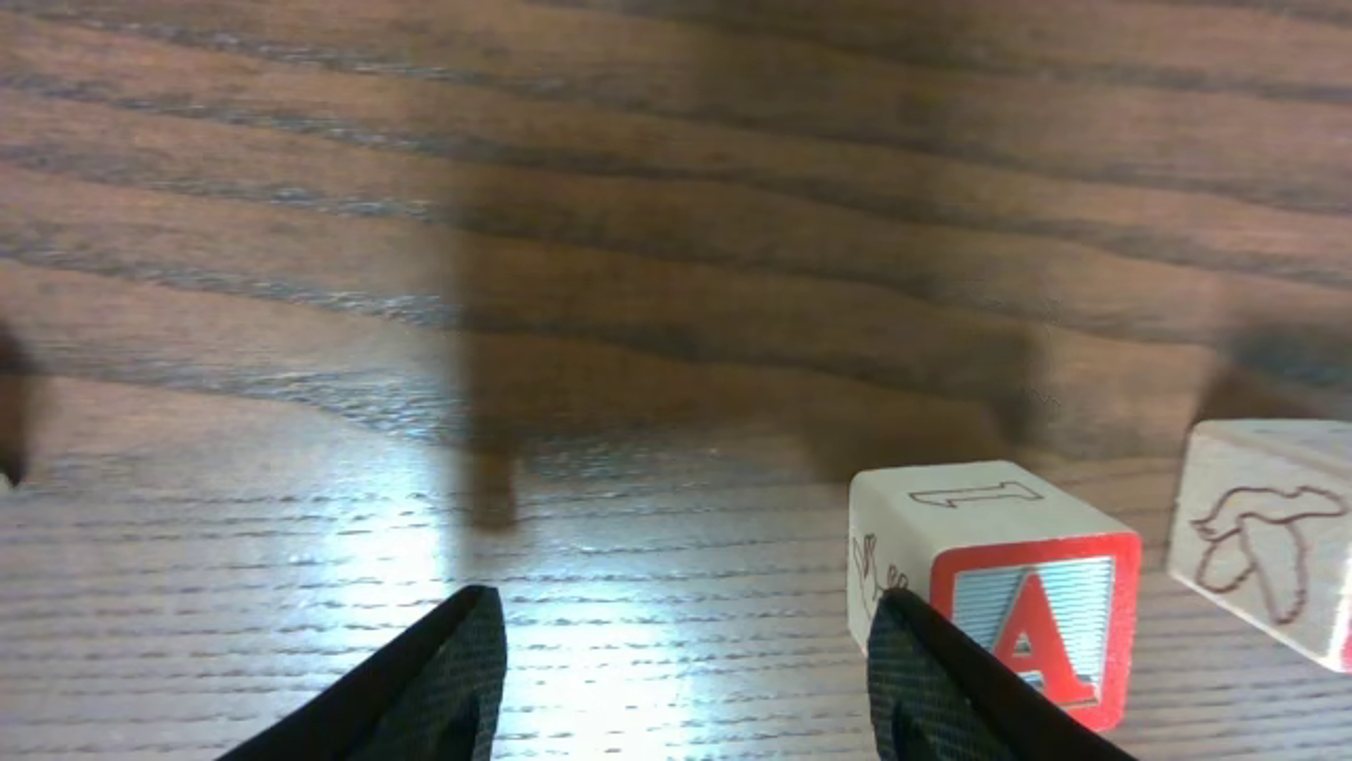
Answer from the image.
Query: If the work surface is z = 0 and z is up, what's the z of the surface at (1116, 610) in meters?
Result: The surface at (1116, 610) is 0.029 m above the work surface.
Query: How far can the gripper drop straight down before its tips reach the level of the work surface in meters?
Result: The fingertips are 0.020 m off the work surface.
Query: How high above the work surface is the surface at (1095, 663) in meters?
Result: Measured up from the work surface, the surface at (1095, 663) is at 0.030 m.
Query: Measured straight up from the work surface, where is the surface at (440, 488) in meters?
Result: Measured up from the work surface, the surface at (440, 488) is at 0.000 m.
